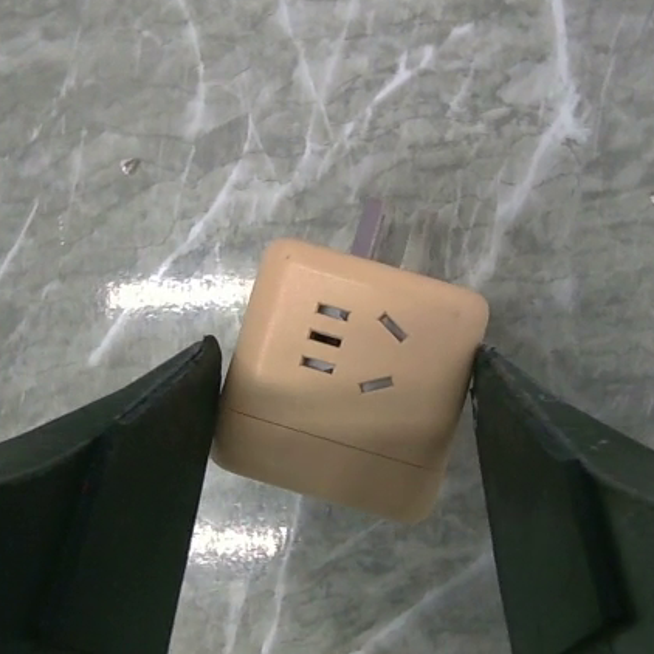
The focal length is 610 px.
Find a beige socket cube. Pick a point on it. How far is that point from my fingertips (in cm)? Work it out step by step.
Where the fingertips would meet: at (347, 359), depth ≈ 14.9 cm
Beige socket cube: at (347, 383), depth ≈ 14.1 cm
Forward = object depth - fingertip depth = 14.1 - 14.9 = -0.8 cm
Right of the fingertips ≈ 0.0 cm
Down from the fingertips ≈ 0.4 cm
Distance = √(forward² + right² + down²) = √((-0.8)² + 0.0² + 0.4²) = 0.9 cm
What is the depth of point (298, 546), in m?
0.194
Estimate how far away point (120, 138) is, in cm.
20.3
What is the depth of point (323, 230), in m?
0.200
